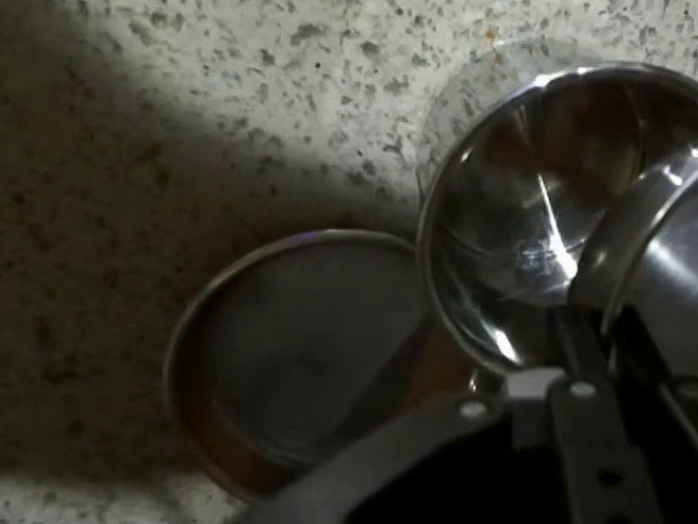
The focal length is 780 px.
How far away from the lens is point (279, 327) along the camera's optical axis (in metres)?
0.317

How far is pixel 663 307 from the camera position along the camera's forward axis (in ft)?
0.590

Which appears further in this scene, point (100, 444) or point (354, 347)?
point (100, 444)

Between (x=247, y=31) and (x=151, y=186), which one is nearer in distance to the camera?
(x=247, y=31)

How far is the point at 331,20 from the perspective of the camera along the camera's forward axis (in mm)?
269

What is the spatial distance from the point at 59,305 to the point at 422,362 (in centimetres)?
14.3

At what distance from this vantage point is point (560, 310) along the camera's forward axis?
159mm

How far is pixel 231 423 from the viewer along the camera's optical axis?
0.335 meters

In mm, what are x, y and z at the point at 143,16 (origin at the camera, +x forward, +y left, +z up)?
(268, 67, 80)

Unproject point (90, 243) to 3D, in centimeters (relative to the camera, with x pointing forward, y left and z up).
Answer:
(30.5, 9.5, 0.7)

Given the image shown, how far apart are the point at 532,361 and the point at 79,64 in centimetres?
18.2

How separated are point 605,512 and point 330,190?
8.66 inches

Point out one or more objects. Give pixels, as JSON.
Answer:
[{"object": "steel cup", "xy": [543, 178]}]

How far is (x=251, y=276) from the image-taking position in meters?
0.307

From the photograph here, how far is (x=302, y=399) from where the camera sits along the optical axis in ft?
1.089

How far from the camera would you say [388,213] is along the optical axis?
302mm

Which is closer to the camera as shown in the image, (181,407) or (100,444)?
(181,407)

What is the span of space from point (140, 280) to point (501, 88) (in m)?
0.155
